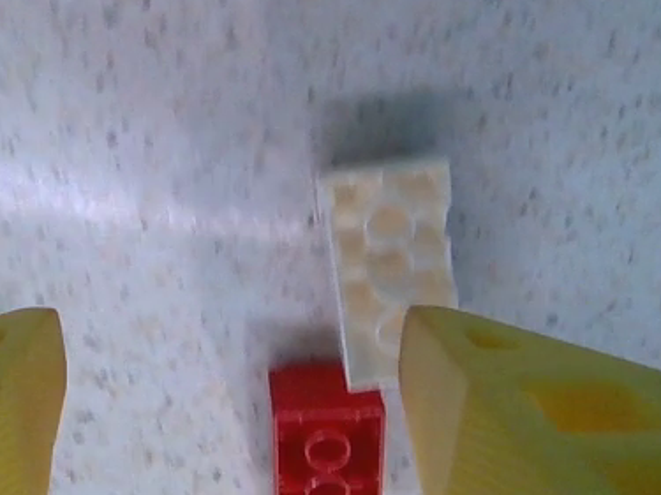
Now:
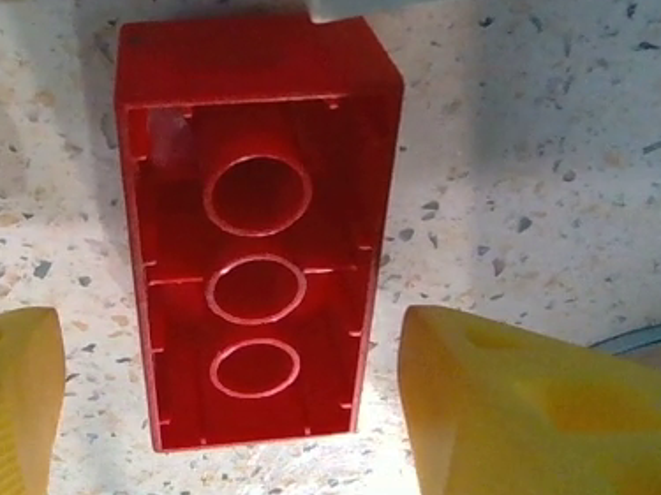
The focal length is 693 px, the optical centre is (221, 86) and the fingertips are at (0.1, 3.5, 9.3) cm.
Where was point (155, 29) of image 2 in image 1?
[284, 373]
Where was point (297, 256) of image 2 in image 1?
[346, 477]
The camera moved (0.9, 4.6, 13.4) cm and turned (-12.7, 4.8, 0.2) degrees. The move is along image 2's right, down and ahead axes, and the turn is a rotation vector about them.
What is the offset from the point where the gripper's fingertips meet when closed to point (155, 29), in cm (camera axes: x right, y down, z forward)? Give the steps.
Match in image 1: (284, 373)
Lens distortion: small
Without the rotation = (284, 373) rotated by (12.7, -4.8, -0.2) degrees = (224, 205)
Disparity in y = 205 − 29 = 176 px
Pixels from centre = 205 − 86 = 119 px
Depth = (focal length × move down − pixels from centre × move ahead) / disparity = (693 × 4.6 − 119 × 13.4) / 176 = (3187.8 − 1594.6) / 176 = 1593.2 / 176 = 9.1 cm
Right of the camera = (x − centre x) × depth / focal length = (155 − 221) × 9.1 / 693 = -0.9 cm
Down from the camera = (y − centre y) × depth / focal length = (29 − 86) × 9.1 / 693 = -0.7 cm
From the fingertips = (right, down, depth) − fingertips = (-0.9, -0.7, 9.1) − (0.1, 3.5, 9.3) = (-1.0, -4.2, -0.2) cm
Between the fingers? no
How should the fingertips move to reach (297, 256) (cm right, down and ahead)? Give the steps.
Match in image 1: (346, 477)
Lens distortion: too large to triangulate
Estimated depth ≈ 9.0 cm
Right of the camera = (x − centre x) × depth / focal length = (297 − 221) × 9.0 / 693 = 1.0 cm
Down from the camera = (y − centre y) × depth / focal length = (256 − 86) × 9.0 / 693 = 2.2 cm
From the fingertips = (right, down, depth) − fingertips = (1.0, 2.2, 9.0) − (0.1, 3.5, 9.3) = (0.9, -1.3, -0.3) cm
Between the fingers? maybe
